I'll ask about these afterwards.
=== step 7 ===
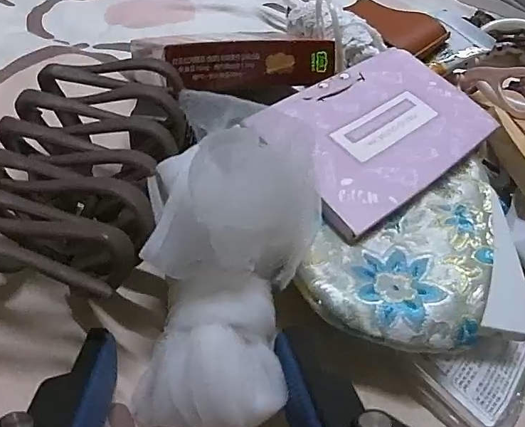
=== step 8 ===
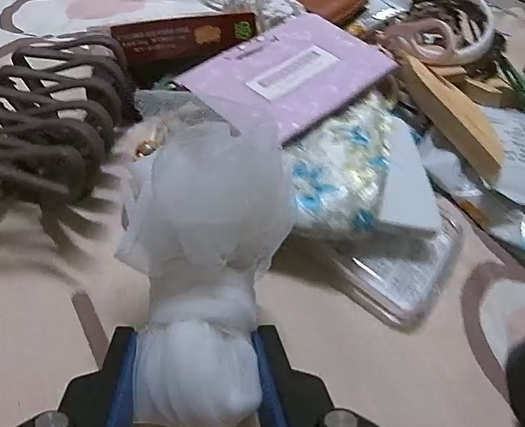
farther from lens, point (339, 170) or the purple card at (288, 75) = purple card at (288, 75)
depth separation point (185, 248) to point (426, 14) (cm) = 19.8
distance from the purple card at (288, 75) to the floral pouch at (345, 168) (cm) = 6.1
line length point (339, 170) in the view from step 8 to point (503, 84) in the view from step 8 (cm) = 20.1
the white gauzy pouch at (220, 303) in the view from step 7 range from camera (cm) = 10.9
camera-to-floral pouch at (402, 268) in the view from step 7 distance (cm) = 13.3
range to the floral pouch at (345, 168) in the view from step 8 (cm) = 17.2
